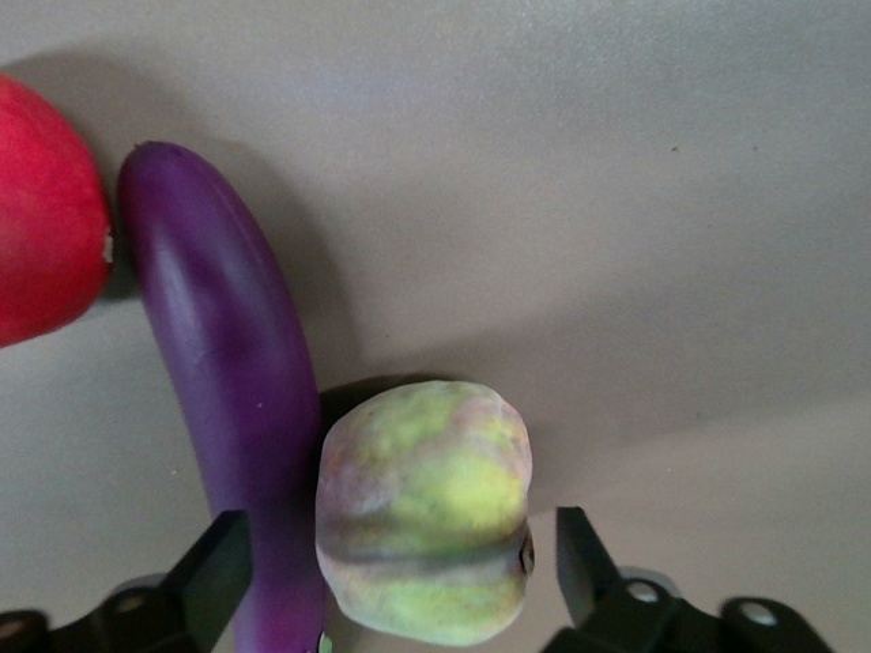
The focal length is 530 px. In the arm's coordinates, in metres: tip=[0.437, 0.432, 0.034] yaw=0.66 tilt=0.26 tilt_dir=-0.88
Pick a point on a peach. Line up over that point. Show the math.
Peach: at (425, 510)
Going straight down, the gripper lands at: (404, 520)
Gap right in the picture ≈ 0.008 m
Gap up in the picture ≈ 0.019 m
Picture right, in the arm's axes = (cos(yaw), sin(yaw)) = (cos(0.66), sin(0.66)) = (0.790, 0.613)
Picture up, in the arm's axes = (-sin(yaw), cos(yaw)) = (-0.613, 0.790)
Move = gap right · picture right + gap up · picture up = 0.008 · (0.790, 0.613) + 0.019 · (-0.613, 0.790) = (-0.005, 0.020) m
New position = tip + move = (0.437, 0.432) + (-0.005, 0.020) = (0.432, 0.452) m
Distance to move = √((-0.005)² + 0.020²) = 0.021 m
Lined up already (within 0.02 m)? 0.021 ≥ 0.02, so no
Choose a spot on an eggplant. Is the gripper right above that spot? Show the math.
Eggplant: at (225, 382)
Going straight down, the gripper lands at: (404, 520)
Gap right in the picture ≈ -0.049 m
Gap up in the picture ≈ 0.048 m
Picture right, in the arm's axes = (cos(yaw), sin(yaw)) = (cos(0.66), sin(0.66)) = (0.790, 0.613)
Picture up, in the arm's axes = (-sin(yaw), cos(yaw)) = (-0.613, 0.790)
Move = gap right · picture right + gap up · picture up = -0.049 · (0.790, 0.613) + 0.048 · (-0.613, 0.790) = (-0.068, 0.008) m
New position = tip + move = (0.437, 0.432) + (-0.068, 0.008) = (0.369, 0.440) m
Distance to move = √((-0.068)² + 0.008²) = 0.068 m
Lined up (within 0.02 m)? 0.068 ≥ 0.02, so no
